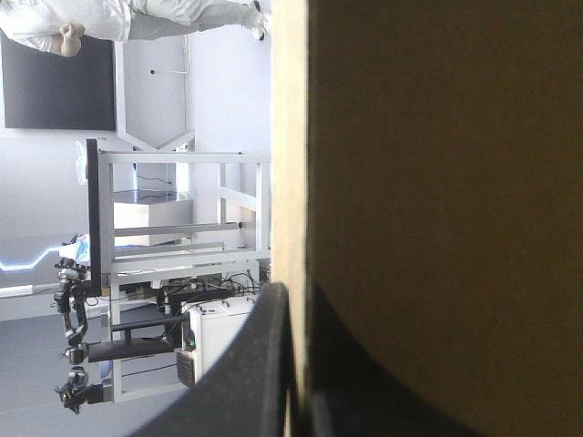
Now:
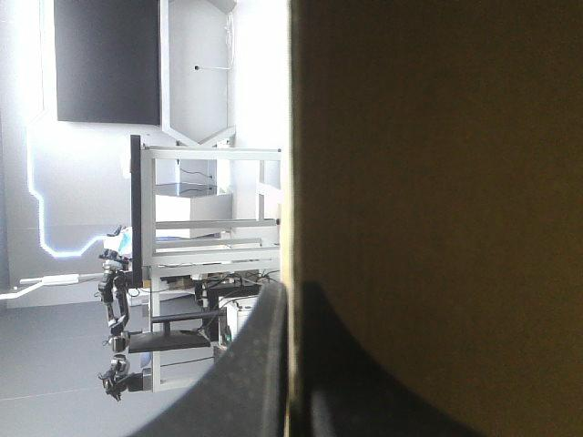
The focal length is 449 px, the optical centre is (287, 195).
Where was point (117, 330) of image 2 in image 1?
[75, 342]
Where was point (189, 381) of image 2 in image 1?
[151, 390]
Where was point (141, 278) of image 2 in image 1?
[100, 286]
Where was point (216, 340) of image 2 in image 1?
[179, 346]
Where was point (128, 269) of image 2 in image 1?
[86, 278]
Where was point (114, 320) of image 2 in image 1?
[71, 331]
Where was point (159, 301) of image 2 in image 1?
[119, 310]
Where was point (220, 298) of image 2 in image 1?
[183, 303]
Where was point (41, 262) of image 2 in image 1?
out of view
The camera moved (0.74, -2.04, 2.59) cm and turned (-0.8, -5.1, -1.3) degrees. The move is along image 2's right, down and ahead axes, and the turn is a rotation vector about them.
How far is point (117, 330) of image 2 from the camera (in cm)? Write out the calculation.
Same point in image 1: (75, 342)
Lens distortion: small
Corrected for the turn = (75, 342) rotated by (0.8, 5.1, 1.3) degrees = (120, 326)
Parallax in y = 326 - 330 = -4 px, too small to triangulate
Depth ≈ 237.7 cm
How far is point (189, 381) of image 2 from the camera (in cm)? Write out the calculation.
Same point in image 1: (151, 390)
Lens distortion: small
Corrected for the turn = (151, 390) rotated by (0.8, 5.1, 1.3) degrees = (190, 376)
Parallax in y = 376 - 381 = -5 px, too small to triangulate
Depth ≈ 244.9 cm
